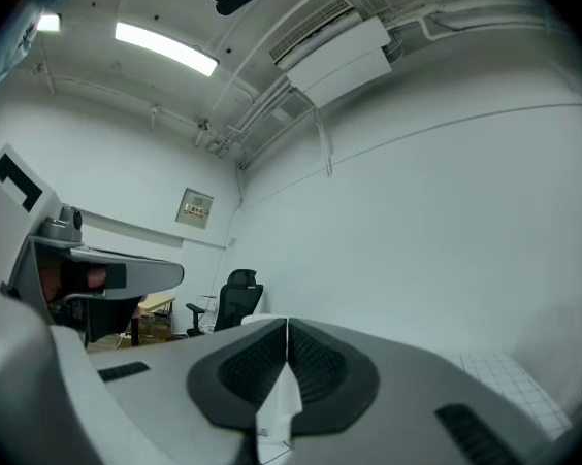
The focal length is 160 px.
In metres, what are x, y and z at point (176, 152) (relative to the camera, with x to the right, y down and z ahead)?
(-1.664, -1.212, 1.854)

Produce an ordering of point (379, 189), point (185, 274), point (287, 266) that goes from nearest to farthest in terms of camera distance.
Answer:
1. point (379, 189)
2. point (287, 266)
3. point (185, 274)

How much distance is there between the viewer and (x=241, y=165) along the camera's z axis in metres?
2.548

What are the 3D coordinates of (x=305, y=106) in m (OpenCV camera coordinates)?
(0.199, -1.633, 1.723)

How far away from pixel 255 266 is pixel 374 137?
170.0 cm

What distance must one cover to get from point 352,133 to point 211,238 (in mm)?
2162

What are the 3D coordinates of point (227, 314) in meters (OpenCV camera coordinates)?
(-0.498, 0.644, 1.070)

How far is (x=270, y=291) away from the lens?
4.687 ft

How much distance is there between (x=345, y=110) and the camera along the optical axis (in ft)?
4.516

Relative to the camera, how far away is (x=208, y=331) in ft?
3.964

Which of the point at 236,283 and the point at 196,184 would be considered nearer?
the point at 236,283

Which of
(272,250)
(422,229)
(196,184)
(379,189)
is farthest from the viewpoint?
(196,184)

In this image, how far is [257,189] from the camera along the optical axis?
2.173 m

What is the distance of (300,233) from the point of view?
1.359 metres

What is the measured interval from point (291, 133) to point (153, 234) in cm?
225.0

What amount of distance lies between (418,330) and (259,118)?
8.256 feet

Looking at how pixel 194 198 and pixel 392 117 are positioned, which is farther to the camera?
pixel 194 198

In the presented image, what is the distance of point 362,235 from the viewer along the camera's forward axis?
962 mm

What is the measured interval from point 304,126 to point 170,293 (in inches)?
108.27

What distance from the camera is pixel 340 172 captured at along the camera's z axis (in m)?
1.224

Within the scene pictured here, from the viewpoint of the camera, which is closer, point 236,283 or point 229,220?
point 236,283

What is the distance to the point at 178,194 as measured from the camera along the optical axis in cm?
184.6

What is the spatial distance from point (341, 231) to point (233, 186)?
2055mm
